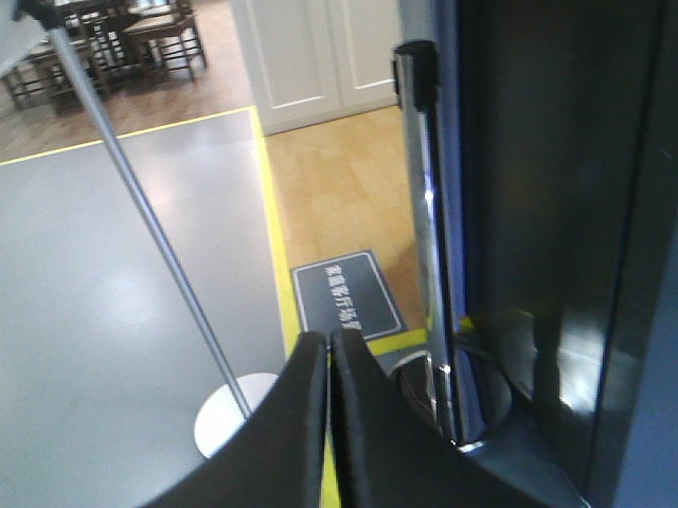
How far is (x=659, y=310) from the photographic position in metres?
0.63

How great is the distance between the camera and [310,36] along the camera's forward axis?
2744mm

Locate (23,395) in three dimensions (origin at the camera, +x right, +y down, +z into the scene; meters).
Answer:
(-0.866, 0.466, 1.531)

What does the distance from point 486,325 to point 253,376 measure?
23.88 inches

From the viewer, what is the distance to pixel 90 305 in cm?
185.1

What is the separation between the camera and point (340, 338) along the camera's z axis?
4.27 inches

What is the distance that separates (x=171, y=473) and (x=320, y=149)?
5.861ft

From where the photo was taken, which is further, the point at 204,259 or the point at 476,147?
the point at 204,259

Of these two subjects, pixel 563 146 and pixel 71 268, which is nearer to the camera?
pixel 563 146

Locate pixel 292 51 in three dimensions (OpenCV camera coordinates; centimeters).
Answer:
(-16.8, -95.8, 277.0)

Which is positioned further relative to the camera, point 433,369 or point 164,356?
point 164,356

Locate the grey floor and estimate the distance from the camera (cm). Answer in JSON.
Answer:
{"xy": [117, 265], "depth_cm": 204.9}

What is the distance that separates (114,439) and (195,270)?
2.361ft

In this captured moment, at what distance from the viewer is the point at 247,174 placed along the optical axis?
2564mm

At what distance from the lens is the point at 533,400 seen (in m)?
1.12

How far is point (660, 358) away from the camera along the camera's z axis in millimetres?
671

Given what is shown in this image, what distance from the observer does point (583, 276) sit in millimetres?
783

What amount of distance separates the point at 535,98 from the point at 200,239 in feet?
5.12
